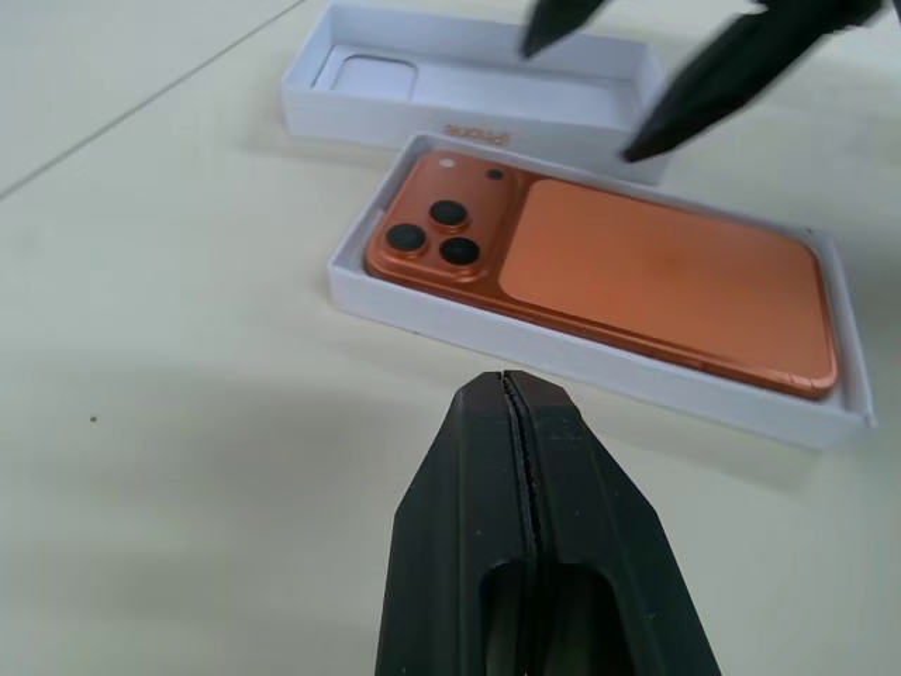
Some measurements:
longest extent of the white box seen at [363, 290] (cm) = 18
